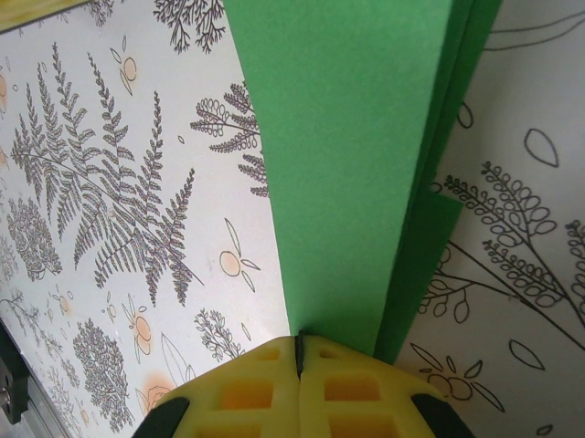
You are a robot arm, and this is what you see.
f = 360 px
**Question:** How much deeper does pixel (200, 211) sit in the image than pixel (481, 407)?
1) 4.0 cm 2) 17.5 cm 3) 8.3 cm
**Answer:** 1)

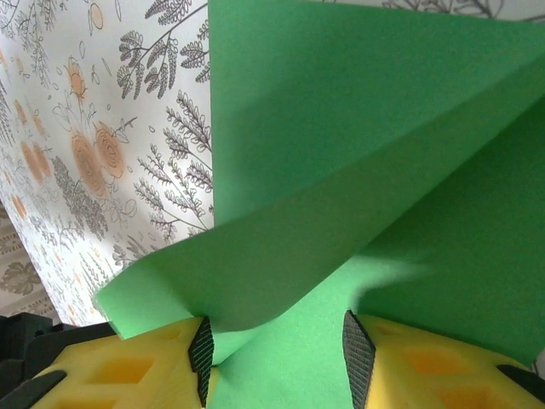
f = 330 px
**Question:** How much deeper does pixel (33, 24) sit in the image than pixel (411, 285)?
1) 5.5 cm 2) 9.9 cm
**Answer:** 2)

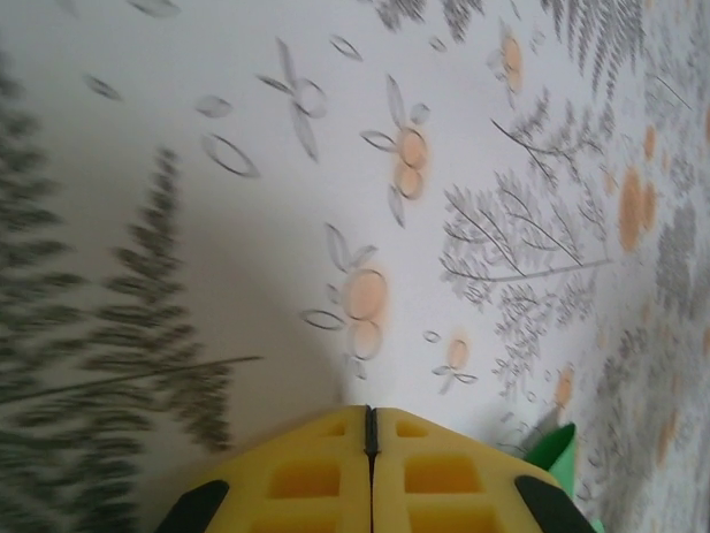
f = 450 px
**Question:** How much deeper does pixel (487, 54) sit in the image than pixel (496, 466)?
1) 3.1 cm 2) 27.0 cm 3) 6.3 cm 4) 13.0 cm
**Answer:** 3)

